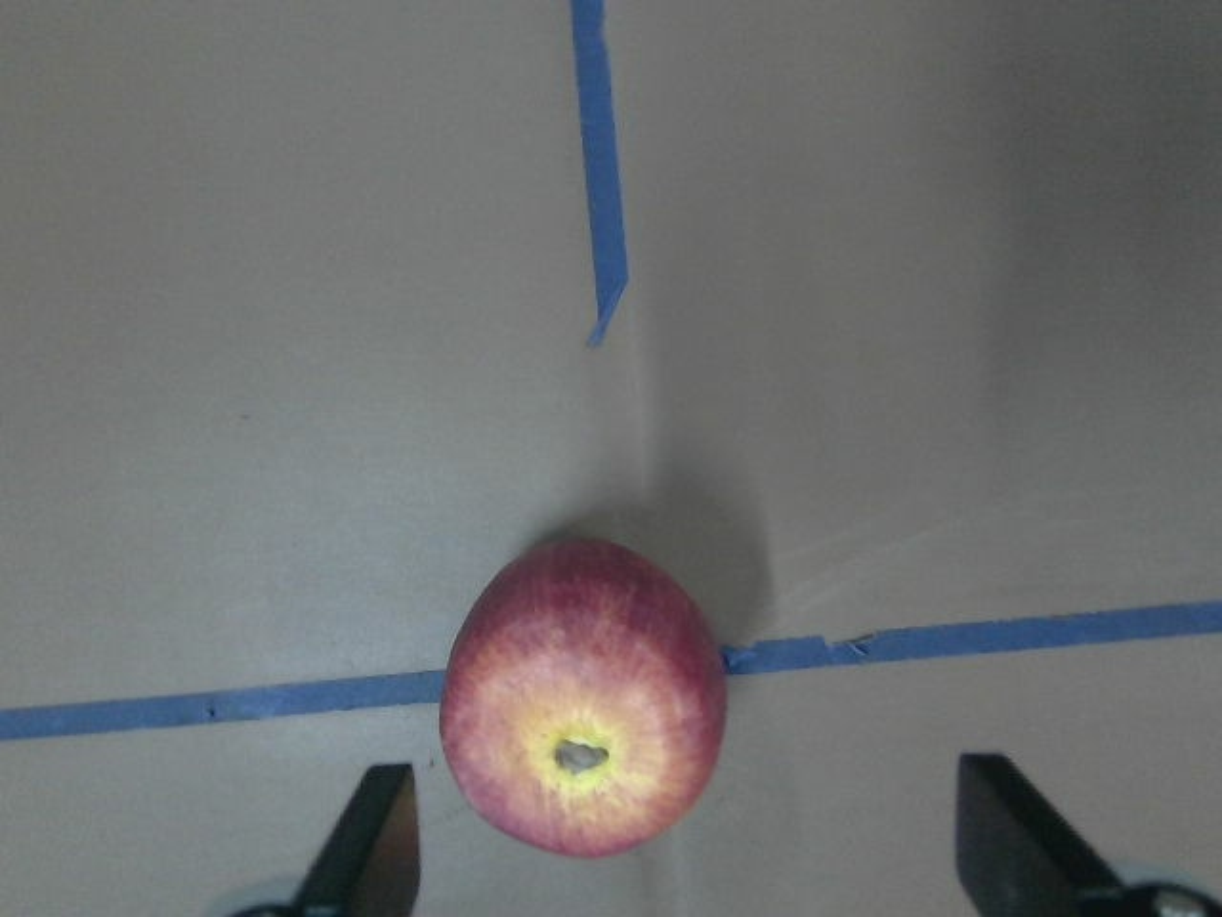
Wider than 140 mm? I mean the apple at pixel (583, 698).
No
